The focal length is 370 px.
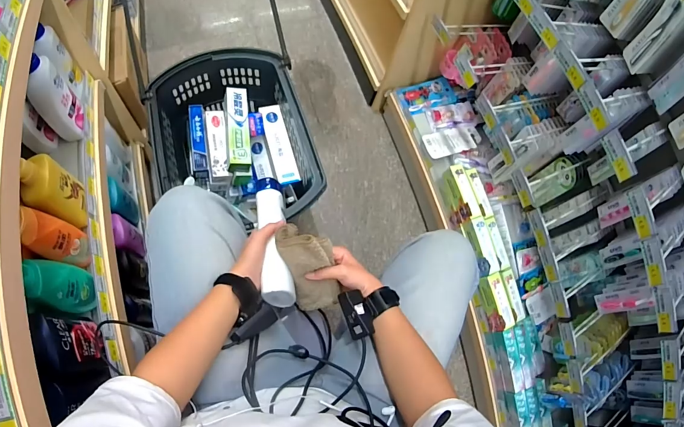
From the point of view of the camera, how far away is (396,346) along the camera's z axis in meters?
0.482

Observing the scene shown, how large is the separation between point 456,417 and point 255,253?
35.2 cm

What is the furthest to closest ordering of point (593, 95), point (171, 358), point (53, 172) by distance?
point (593, 95) > point (53, 172) > point (171, 358)

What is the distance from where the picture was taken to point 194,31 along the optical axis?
132.7 centimetres

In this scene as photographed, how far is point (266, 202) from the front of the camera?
0.598 m

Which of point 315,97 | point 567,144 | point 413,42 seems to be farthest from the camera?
point 315,97

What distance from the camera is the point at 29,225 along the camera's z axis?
361 millimetres

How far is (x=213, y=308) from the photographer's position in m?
0.438

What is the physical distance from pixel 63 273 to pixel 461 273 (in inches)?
24.38

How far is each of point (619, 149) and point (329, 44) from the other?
3.849 feet

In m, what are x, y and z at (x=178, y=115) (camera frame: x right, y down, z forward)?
(-0.437, -0.266, 0.907)

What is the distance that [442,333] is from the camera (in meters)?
0.529

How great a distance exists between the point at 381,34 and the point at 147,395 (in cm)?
132.8

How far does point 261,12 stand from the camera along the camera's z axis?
140.6 centimetres

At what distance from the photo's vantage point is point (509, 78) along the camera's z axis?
35.72 inches

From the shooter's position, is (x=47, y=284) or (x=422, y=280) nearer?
(x=47, y=284)

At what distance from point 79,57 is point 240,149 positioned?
0.444 m

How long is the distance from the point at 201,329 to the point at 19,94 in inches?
15.31

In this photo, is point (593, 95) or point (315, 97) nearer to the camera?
point (593, 95)

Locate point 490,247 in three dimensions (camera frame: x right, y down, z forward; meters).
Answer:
(0.409, 0.096, 0.957)

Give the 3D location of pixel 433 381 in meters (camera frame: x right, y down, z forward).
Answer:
(0.127, 0.218, 0.440)

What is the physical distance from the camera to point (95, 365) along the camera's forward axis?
43.2cm
